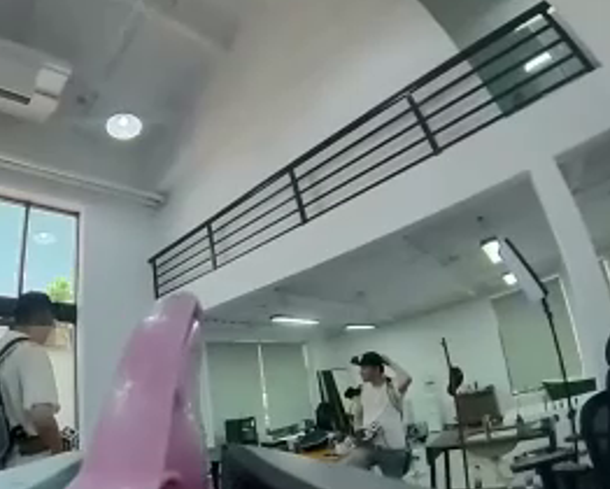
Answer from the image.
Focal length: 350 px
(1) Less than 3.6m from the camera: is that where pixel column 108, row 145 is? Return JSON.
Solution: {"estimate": false}
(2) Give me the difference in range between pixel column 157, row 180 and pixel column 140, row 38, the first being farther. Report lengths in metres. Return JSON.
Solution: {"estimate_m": 1.54}
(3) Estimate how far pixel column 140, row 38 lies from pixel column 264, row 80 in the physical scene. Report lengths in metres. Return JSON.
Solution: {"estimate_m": 1.99}
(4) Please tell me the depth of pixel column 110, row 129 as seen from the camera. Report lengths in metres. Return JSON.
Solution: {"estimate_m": 4.55}
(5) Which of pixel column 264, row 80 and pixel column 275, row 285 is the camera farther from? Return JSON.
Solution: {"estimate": "pixel column 264, row 80"}
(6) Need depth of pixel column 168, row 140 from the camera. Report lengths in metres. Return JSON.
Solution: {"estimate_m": 6.04}
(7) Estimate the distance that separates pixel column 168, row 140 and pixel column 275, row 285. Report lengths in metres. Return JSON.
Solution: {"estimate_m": 3.68}
